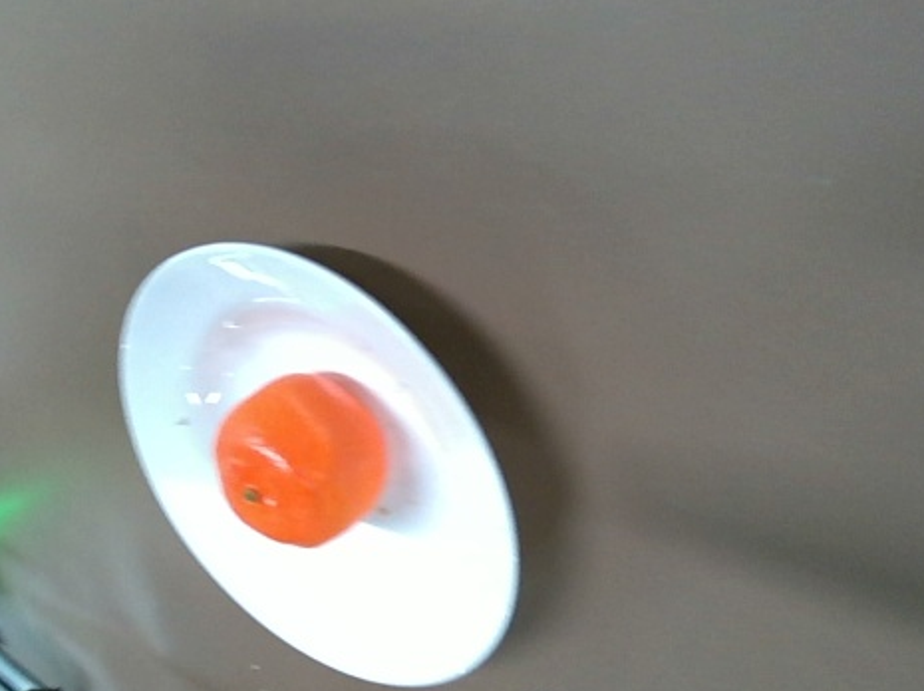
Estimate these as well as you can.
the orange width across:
7 cm.
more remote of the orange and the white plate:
The white plate.
